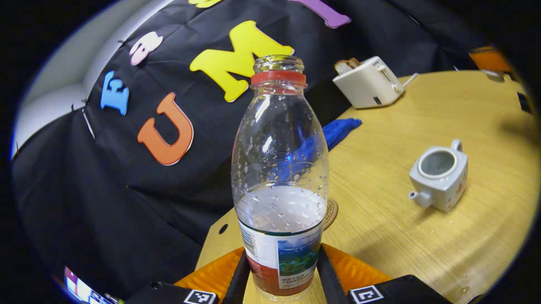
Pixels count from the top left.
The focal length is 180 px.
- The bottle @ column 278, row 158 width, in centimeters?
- Roughly 5.7 cm.
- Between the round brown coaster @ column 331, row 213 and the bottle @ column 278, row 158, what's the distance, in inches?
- 9.8 in or so.
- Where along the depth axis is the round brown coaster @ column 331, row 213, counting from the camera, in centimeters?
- Roughly 30.6 cm from the viewpoint.
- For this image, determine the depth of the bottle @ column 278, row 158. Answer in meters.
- That's 0.089 m.
